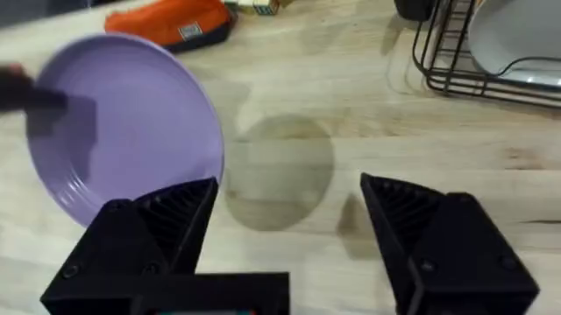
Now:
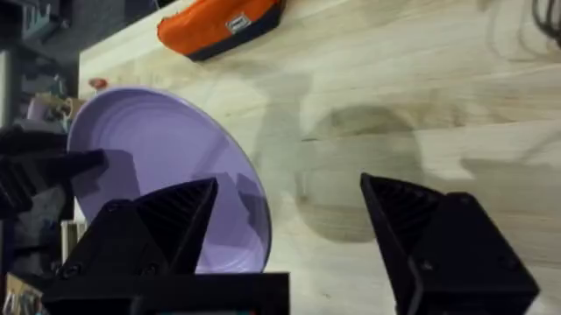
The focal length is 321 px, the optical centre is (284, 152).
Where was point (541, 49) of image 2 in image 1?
[417, 87]
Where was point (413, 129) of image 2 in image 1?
[330, 136]
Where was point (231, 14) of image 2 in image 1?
[186, 21]
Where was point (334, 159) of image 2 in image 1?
[263, 158]
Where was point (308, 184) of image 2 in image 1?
[238, 179]
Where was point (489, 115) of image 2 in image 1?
[384, 129]
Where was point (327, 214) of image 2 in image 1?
[252, 206]
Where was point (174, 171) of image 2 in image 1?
[137, 126]
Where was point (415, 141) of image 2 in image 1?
[331, 146]
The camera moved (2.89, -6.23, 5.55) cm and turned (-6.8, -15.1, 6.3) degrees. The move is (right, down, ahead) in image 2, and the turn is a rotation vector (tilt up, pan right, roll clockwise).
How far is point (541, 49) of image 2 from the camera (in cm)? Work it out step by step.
Same point in image 1: (417, 87)
Lens distortion: small
Corrected for the turn = (417, 87) rotated by (6.8, 15.1, -6.3) degrees = (527, 9)
Shift in y = 9 − 49 = -40 px
Pixels from centre = 9 − 152 = -143 px
Depth = (focal length × move down − pixels from centre × move ahead) / shift = (321 × (-6.23) − (-143) × 5.55) / (-40) = (-1999.83 − (-793.65)) / (-40) = -1206.18 / (-40) = 30.2 cm
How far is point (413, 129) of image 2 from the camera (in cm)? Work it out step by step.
Same point in image 1: (330, 136)
Lens distortion: small
Corrected for the turn = (330, 136) rotated by (6.8, 15.1, -6.3) degrees = (419, 84)
Shift in y = 84 − 129 = -45 px
Pixels from centre = 84 − 152 = -68 px
Depth = (focal length × move down − pixels from centre × move ahead) / shift = (321 × (-6.23) − (-68) × 5.55) / (-45) = (-1999.83 − (-377.4)) / (-45) = -1622.43 / (-45) = 36.1 cm
